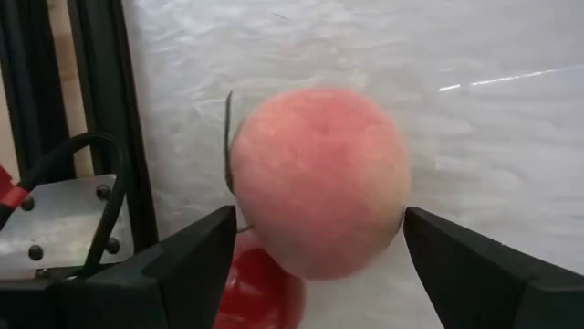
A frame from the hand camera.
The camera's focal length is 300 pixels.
Query: For this image, determine the depth of point (208, 299). Reply in plain English.
Result: Point (208, 299) sits about 3.3 inches away.
Query: how far apart point (26, 313) and point (535, 79)
Reply in plain English.
Result: roughly 8.2 inches
Query: Is point (535, 79) farther from the camera than point (329, 236), or is it the other way around? Reply in plain English.
Result: Probably point (535, 79).
Query: Estimate the camera's range to point (111, 204). Reply in plain English.
Result: The camera is 6.6 inches from point (111, 204).
Query: Taking depth into account, what's the distance between point (111, 204) and point (213, 284)? Reply in plain English.
Result: My estimate is 4.6 inches.
Query: Pick the nearer of point (26, 313) and point (213, 284). Reply in plain English.
Result: I'd say point (26, 313).
